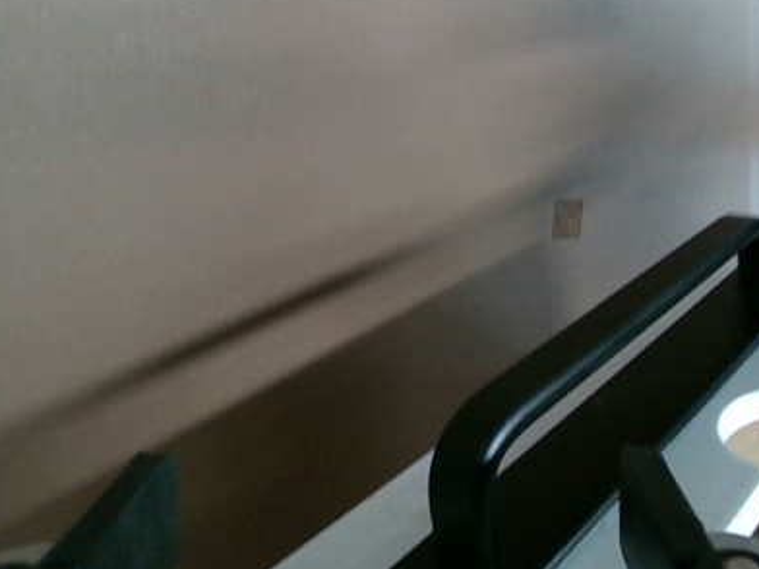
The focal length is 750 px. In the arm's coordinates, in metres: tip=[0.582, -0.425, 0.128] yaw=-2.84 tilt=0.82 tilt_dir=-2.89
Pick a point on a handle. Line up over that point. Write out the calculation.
Handle: pixel (479, 434)
Going straight down, the gripper lands at: (402, 464)
Offset right in the image ≈ 0.011 m
Offset up in the image ≈ 0.007 m
Image right, in the arm's axes = (cos(yaw), sin(yaw)) = (cos(-2.84), sin(-2.84)) = (-0.955, -0.297)
Image up, in the arm's axes = (-sin(yaw), cos(yaw)) = (0.297, -0.955)
Move = offset right × image right + offset up × image up = 0.011 × (-0.955, -0.297) + 0.007 × (0.297, -0.955) = (-0.008, -0.010) m
Target = tip + move = (0.582, -0.425) + (-0.008, -0.010) = (0.574, -0.435) m
Distance to move = √((-0.008)² + (-0.010)²) = 0.013 m
Lined up to begin with (within 0.02 m)? 0.013 < 0.02, so yes
